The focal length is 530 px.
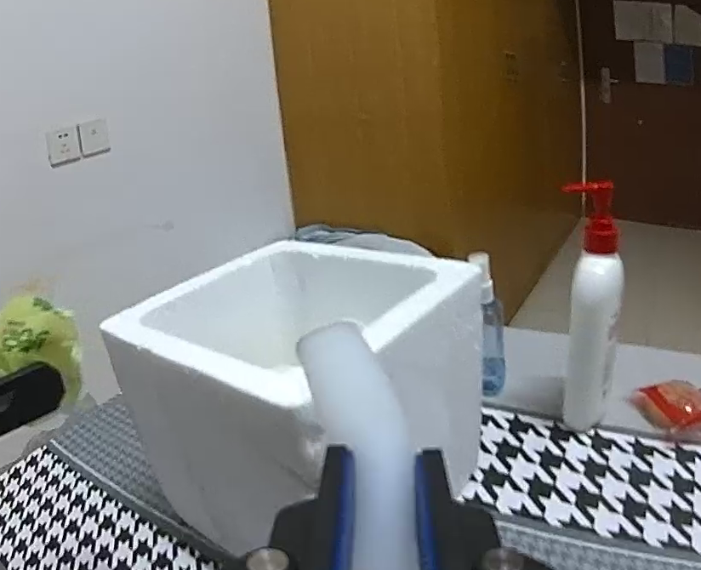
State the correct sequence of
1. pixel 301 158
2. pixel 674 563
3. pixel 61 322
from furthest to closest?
pixel 301 158
pixel 674 563
pixel 61 322

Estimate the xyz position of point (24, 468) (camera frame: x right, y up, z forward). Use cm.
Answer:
(-33.0, -17.3, 42.3)

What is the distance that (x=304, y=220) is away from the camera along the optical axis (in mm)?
1830

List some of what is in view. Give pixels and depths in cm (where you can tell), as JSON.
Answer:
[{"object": "white foam tube", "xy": [370, 431], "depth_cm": 12.8}, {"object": "small clear blue bottle", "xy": [491, 338]}, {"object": "houndstooth cloth", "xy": [681, 474], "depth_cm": 31.8}, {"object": "foam box", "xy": [298, 380]}, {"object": "red snack packet", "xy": [681, 407], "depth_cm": 35.9}]

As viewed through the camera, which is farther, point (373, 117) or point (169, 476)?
point (373, 117)

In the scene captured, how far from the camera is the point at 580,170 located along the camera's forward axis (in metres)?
3.446

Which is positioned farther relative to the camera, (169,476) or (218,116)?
(218,116)

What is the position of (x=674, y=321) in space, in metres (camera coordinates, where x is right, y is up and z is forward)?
(1.458, -0.139, 2.028)

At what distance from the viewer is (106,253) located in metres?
1.222

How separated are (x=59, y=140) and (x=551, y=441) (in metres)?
1.193

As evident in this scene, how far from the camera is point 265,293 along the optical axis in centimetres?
39.4

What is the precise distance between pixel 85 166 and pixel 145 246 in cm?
28.3

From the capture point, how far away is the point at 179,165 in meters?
1.386

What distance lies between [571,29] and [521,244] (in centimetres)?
185.0

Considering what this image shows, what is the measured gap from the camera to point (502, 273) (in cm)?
202.5

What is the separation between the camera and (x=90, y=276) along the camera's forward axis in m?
1.191

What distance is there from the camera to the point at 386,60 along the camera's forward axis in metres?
1.434

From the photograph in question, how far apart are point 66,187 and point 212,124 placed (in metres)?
0.507
